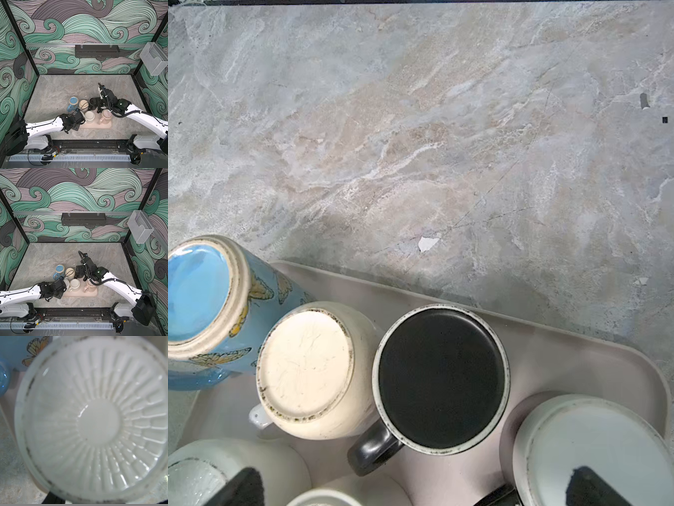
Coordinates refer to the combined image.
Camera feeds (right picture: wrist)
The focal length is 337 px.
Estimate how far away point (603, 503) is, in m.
0.076
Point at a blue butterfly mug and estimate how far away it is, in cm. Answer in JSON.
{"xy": [195, 300], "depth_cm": 22.4}
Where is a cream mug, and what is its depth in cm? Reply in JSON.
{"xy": [306, 362], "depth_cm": 21.8}
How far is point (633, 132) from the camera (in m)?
0.319
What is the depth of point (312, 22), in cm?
47.2
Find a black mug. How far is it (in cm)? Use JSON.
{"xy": [440, 375], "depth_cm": 19.3}
